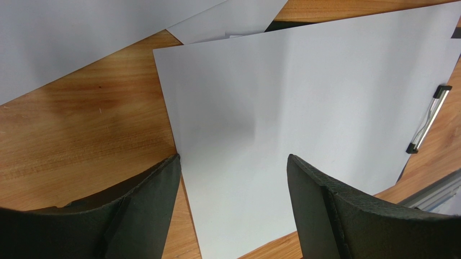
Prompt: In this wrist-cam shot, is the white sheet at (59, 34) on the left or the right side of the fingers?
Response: left

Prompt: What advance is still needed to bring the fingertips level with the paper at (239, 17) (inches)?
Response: approx. 2.0 inches

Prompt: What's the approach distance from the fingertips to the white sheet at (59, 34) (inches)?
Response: approx. 0.5 inches

